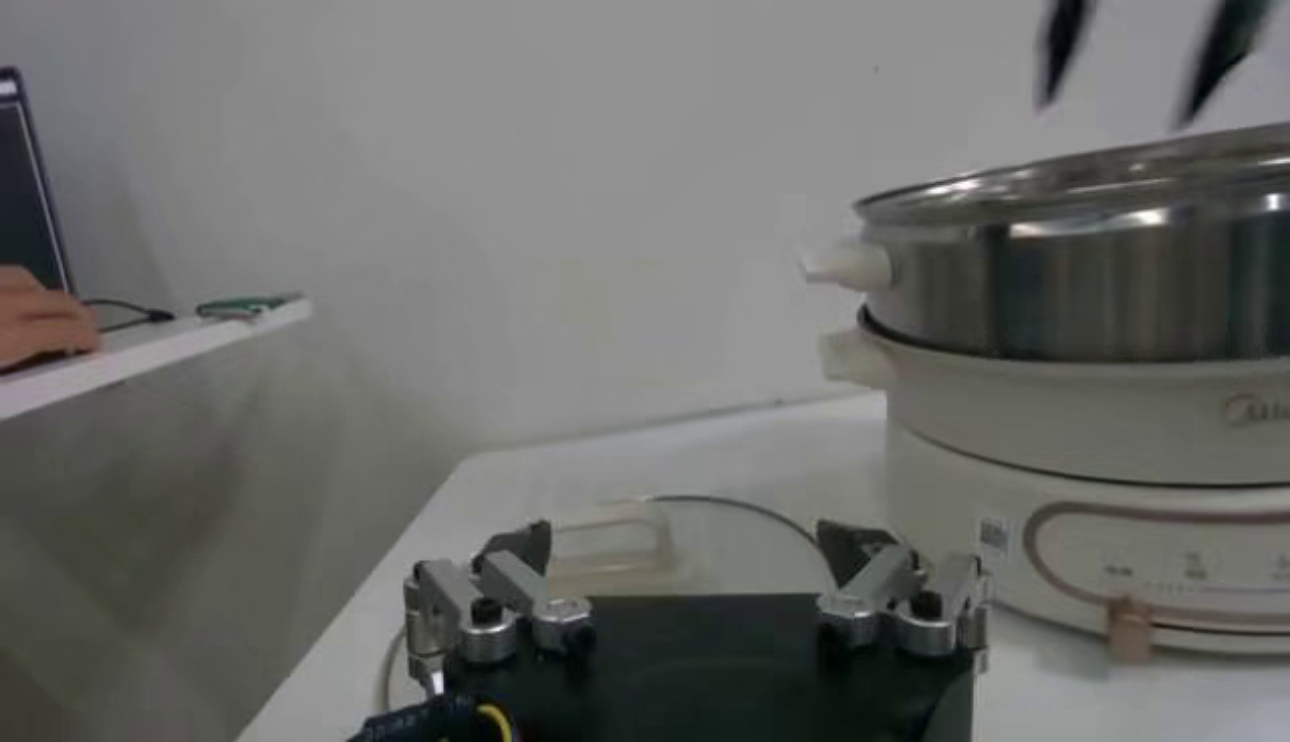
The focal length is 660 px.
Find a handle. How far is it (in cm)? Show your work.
Pixel: (853, 267)
Opposite edges: (804, 254), (891, 271)
Span in the image = √((891 − 804)² + (271 − 254)²) = 89 px
Actual span ≈ 5.1 cm
Depth = focal length × actual span / span in the image = 660 × 5.1 / 89 = 37.8 cm
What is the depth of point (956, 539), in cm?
36.2
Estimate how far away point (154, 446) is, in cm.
78.3
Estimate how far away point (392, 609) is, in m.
0.472
